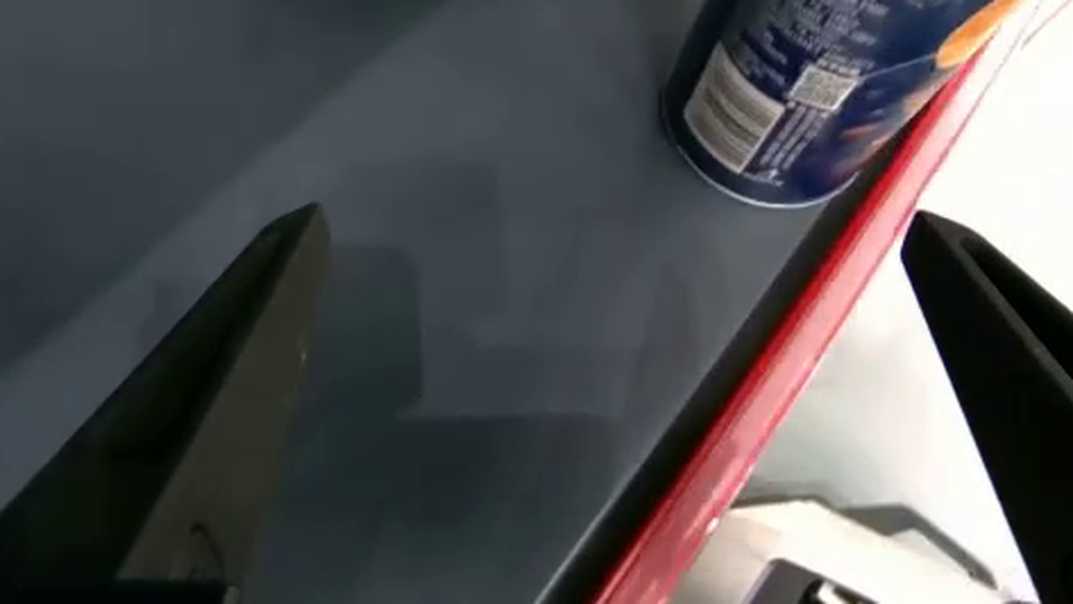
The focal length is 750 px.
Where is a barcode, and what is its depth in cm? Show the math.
Position in the image: (731, 114)
Endpoints: (700, 85), (761, 142)
Size in the image = √((761 − 700)² + (142 − 85)²) = 83 px
Physical size ≈ 2.4 cm
Depth = focal length × physical size ÷ size in the image = 750 × 2.4 ÷ 83 = 21.7 cm
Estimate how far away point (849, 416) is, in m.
1.213
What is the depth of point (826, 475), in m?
1.168
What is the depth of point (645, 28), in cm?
24.6
